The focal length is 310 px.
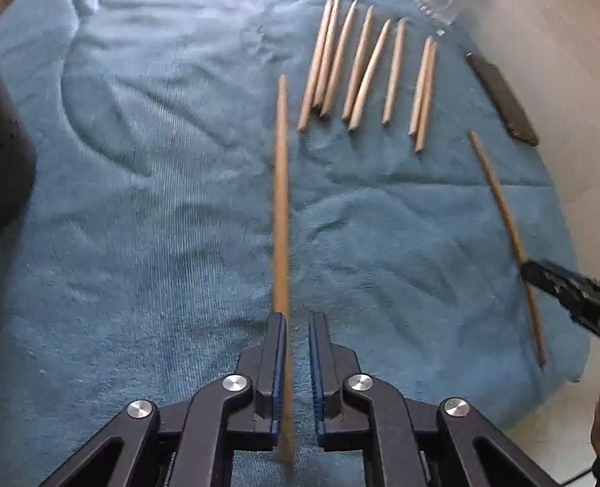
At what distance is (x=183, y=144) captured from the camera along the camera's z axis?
161mm

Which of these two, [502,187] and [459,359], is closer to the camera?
[459,359]

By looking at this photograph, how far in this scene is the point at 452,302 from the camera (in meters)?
0.184

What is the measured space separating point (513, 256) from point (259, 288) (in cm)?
22.2

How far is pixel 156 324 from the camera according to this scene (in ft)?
0.413

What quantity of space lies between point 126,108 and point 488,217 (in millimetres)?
283

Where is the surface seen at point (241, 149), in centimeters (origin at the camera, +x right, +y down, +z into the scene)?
(-3.4, -5.5, 17.3)

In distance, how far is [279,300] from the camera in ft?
0.487

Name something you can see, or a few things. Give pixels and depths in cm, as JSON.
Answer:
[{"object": "blue towel", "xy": [150, 157], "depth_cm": 15.2}, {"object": "dark flat holder", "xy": [503, 99], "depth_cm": 33.1}]

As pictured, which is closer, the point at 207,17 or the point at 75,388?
the point at 75,388

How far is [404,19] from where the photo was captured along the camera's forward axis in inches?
12.98

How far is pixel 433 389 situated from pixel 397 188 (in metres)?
0.132

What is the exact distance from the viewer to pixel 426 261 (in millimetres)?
187

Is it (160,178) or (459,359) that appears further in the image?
(459,359)

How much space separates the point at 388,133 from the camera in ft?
0.722

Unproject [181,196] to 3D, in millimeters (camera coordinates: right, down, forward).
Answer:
(-61, -24, 151)

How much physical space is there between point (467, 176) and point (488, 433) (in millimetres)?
237

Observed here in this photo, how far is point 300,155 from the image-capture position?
0.604 feet
